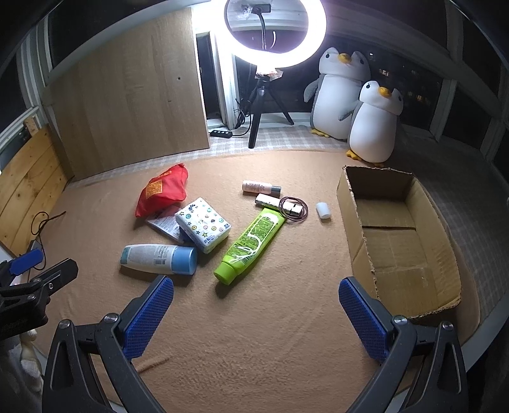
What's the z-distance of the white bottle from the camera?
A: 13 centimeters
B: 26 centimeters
B
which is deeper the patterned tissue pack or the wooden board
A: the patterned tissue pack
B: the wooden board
B
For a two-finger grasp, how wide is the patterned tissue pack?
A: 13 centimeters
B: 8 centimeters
B
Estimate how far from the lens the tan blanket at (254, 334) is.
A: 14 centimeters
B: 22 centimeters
B
